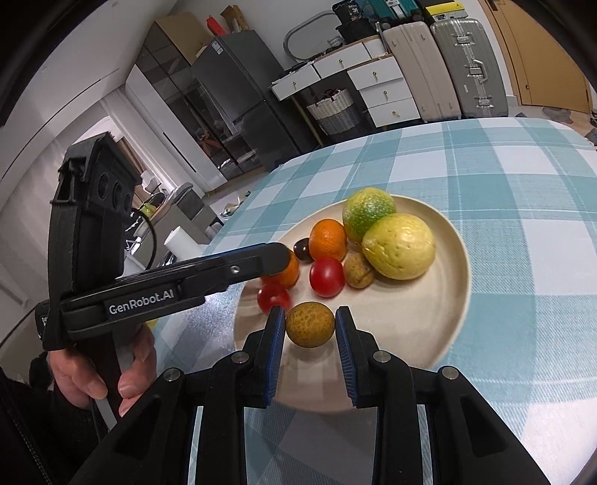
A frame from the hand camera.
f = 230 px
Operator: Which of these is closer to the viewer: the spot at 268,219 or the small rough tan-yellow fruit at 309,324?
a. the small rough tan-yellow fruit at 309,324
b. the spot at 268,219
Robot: a.
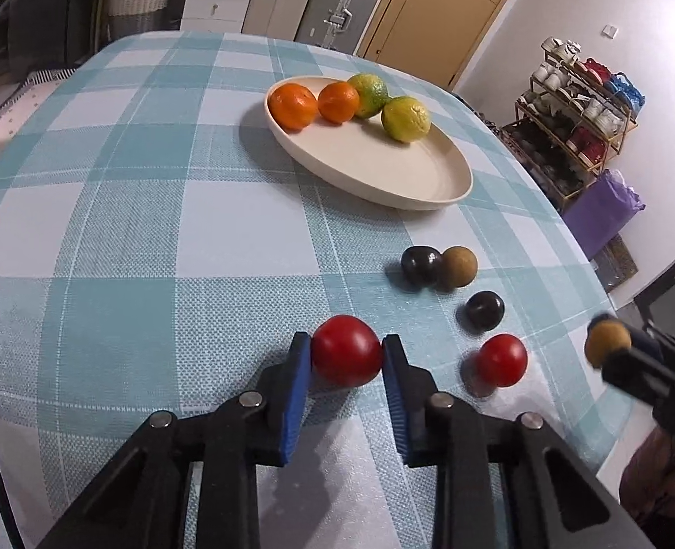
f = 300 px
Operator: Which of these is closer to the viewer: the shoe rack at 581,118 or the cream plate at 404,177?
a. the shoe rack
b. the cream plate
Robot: b.
